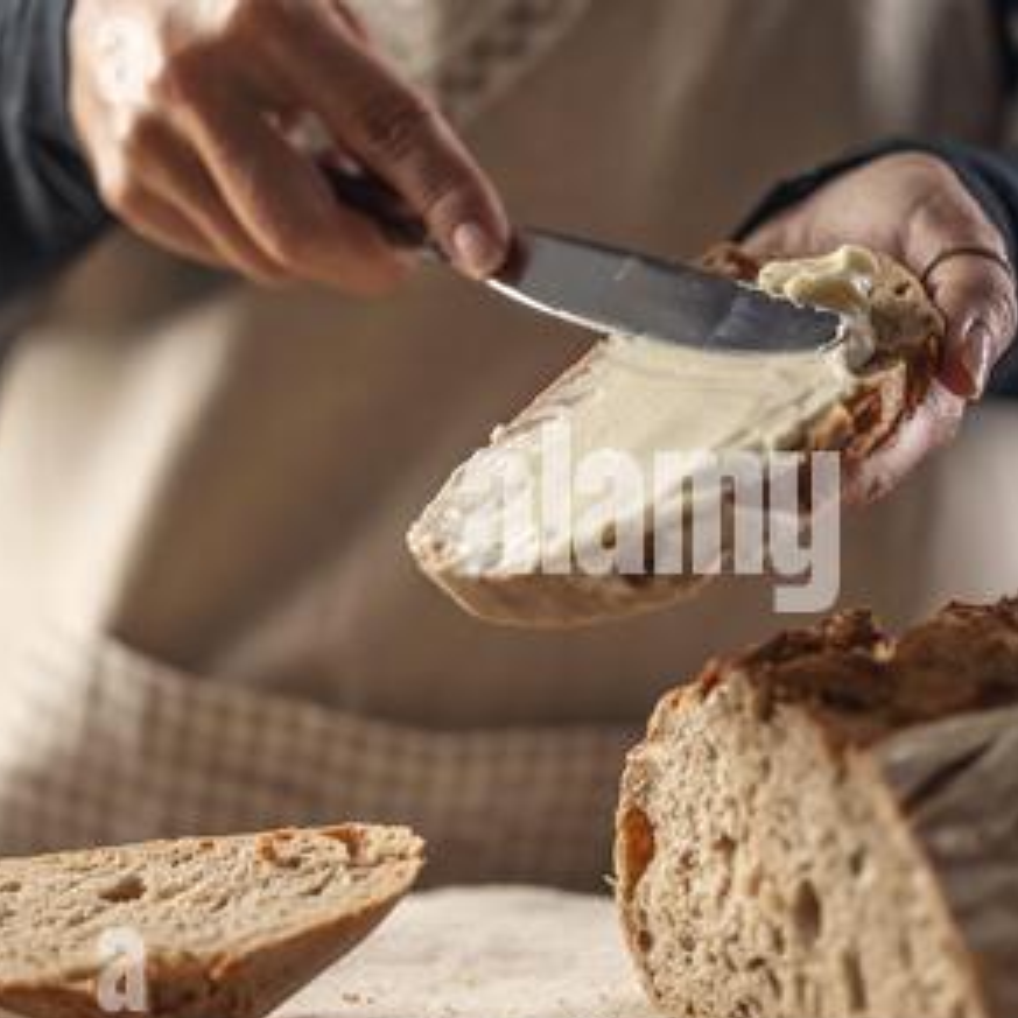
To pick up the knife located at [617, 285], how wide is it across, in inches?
0.9
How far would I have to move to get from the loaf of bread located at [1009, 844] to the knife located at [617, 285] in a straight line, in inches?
8.6
